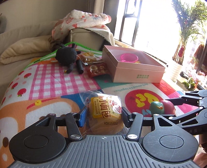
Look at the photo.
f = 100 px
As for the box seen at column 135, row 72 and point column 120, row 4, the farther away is point column 120, row 4.
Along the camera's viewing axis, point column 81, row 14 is 48 cm out.
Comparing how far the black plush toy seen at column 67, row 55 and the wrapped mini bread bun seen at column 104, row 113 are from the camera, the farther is the black plush toy.
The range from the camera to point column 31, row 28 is 67 cm.
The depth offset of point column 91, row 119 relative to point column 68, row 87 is -13 cm.
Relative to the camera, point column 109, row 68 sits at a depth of 32 cm.
